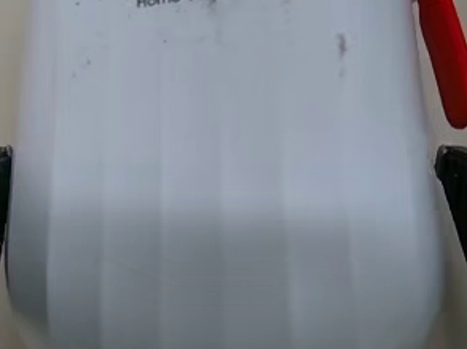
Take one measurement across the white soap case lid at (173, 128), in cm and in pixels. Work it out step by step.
True size ≈ 5.9 cm
Edges: (19, 116), (427, 149)
Size in pixels = √((427 − 19)² + (149 − 116)²) = 409 px
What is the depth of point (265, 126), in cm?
8.4
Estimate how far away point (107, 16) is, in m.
0.094
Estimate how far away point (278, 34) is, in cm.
8.8
